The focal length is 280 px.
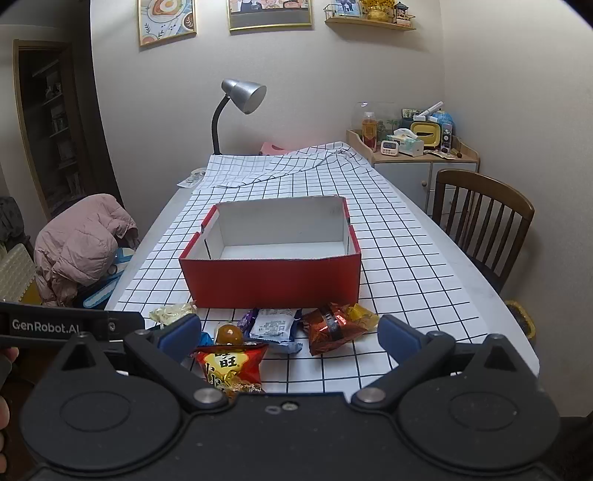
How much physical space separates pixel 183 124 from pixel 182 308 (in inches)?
43.39

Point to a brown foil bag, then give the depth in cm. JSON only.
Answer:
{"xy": [335, 327], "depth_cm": 35.0}

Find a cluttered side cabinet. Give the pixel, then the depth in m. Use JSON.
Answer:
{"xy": [404, 177], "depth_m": 1.099}

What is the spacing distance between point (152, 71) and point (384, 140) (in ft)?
3.873

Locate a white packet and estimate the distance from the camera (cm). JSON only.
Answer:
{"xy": [274, 326], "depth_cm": 40.6}

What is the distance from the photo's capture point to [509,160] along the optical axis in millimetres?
869

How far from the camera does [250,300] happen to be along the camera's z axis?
0.447 m

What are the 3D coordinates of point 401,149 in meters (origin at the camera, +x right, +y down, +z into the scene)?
(0.491, -0.461, 1.111)

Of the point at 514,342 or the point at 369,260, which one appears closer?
the point at 514,342

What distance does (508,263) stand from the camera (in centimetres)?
83.9

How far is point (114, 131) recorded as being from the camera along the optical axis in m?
1.131

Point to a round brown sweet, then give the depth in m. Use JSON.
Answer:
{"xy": [229, 335], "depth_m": 0.379}

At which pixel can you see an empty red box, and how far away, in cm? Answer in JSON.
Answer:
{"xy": [274, 281], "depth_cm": 41.6}

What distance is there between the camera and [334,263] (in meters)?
0.389

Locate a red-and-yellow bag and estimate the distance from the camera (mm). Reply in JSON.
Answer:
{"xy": [230, 364], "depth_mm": 298}

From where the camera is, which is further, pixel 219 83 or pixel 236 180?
pixel 219 83

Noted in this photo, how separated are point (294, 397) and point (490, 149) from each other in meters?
1.409

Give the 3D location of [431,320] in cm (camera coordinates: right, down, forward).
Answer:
(22.8, 11.1, 40.0)

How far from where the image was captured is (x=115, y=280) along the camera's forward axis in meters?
1.024

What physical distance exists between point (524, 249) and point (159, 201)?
1.804 m

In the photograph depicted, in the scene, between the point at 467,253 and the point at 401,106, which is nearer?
the point at 467,253

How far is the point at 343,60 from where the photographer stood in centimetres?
109.0

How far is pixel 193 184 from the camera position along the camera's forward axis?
1.052 m
